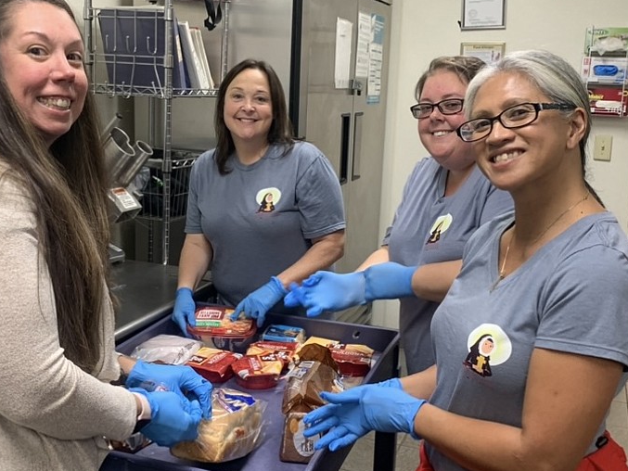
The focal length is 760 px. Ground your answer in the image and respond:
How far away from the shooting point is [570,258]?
1113 millimetres

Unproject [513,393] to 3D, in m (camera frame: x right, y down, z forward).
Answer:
(0.30, 0.24, 1.16)

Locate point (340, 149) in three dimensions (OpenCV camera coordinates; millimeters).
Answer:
(124, -402, 3569)

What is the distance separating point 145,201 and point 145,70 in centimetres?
51

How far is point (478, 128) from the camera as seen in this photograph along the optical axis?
121 centimetres

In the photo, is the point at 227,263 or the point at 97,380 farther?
the point at 227,263

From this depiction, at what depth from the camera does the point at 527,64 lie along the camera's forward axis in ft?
3.88

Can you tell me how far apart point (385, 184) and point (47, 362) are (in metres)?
3.58

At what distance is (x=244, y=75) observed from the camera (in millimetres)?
2197

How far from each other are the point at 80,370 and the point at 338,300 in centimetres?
101

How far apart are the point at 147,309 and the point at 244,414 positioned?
0.80 meters

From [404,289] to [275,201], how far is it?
1.76 ft

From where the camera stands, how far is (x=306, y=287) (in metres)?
2.03

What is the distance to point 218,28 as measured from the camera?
298 centimetres

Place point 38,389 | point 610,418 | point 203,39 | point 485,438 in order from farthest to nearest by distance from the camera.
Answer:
point 610,418 → point 203,39 → point 485,438 → point 38,389

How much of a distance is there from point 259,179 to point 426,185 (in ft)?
1.76

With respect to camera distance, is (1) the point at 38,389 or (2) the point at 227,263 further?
(2) the point at 227,263

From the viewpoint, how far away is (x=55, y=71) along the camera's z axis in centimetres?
107

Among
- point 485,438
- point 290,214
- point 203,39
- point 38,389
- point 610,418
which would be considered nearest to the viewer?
point 38,389

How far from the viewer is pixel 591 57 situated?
13.2ft

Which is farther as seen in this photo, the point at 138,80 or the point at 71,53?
the point at 138,80

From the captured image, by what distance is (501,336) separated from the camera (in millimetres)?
1158

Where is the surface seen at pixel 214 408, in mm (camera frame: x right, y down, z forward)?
(-185, 321, 1399)
